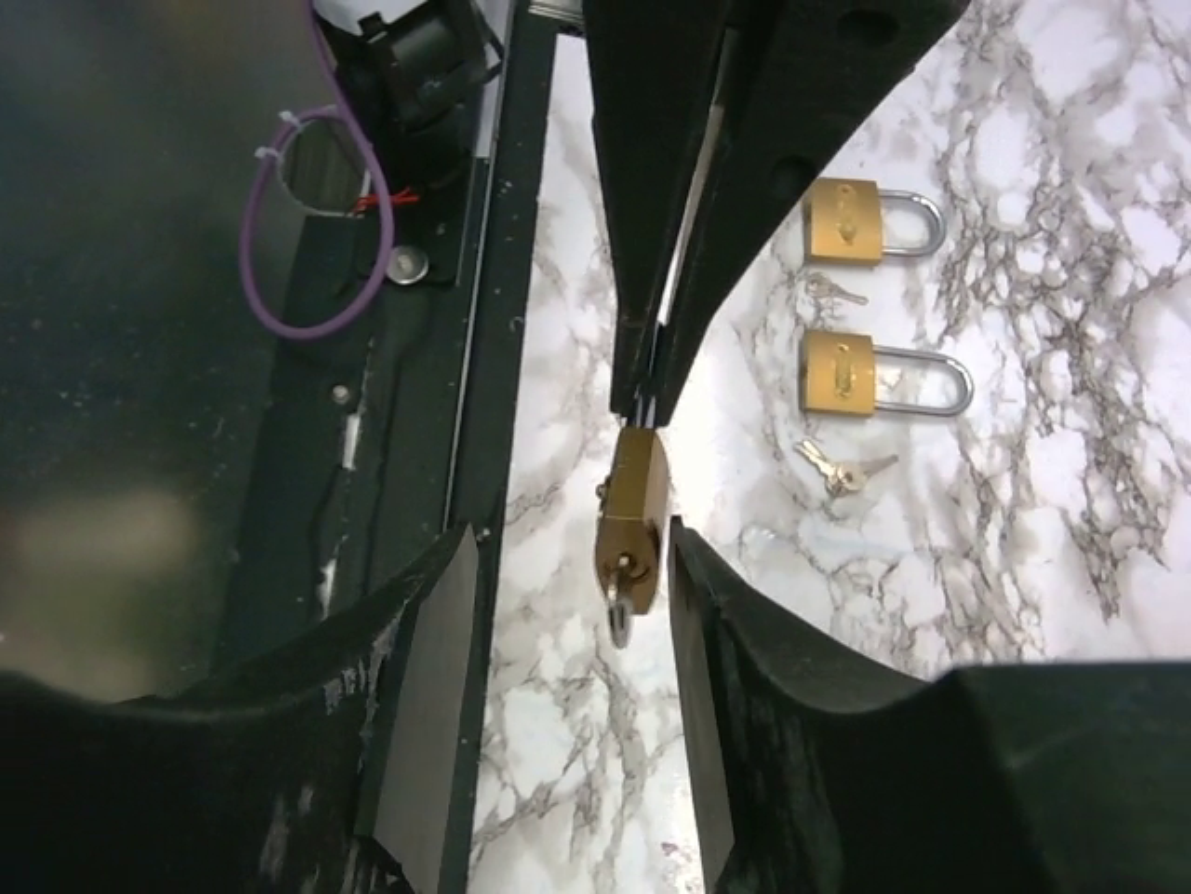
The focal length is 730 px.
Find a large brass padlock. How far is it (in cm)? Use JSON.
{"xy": [635, 494], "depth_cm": 13.8}
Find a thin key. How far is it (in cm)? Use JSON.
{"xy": [849, 475], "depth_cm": 47.0}
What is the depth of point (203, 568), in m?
0.44
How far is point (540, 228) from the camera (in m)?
0.52
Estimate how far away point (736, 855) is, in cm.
8.0
